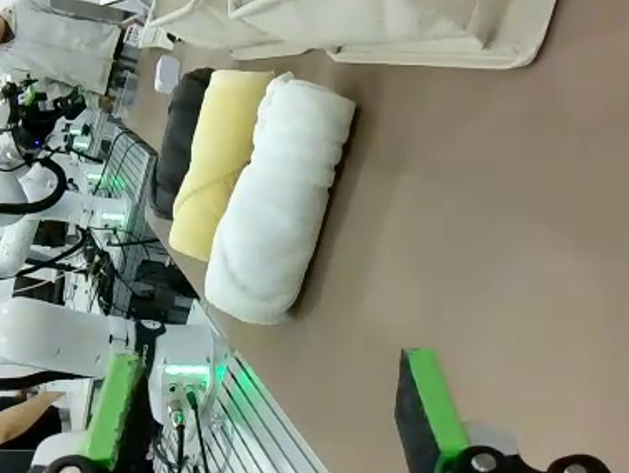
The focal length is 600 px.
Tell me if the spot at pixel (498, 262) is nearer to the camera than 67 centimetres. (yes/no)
yes
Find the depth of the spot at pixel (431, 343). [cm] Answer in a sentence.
The depth of the spot at pixel (431, 343) is 37.8 centimetres.
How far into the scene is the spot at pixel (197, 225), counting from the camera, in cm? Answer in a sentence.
The spot at pixel (197, 225) has a depth from the camera of 65.4 centimetres.
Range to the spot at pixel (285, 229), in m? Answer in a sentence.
Measured from the camera, the spot at pixel (285, 229) is 0.494 metres away.
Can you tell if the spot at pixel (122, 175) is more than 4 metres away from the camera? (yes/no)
no
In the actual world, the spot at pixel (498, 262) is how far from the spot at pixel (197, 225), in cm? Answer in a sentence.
As the crow flies, the spot at pixel (498, 262) to the spot at pixel (197, 225) is 39.2 centimetres.
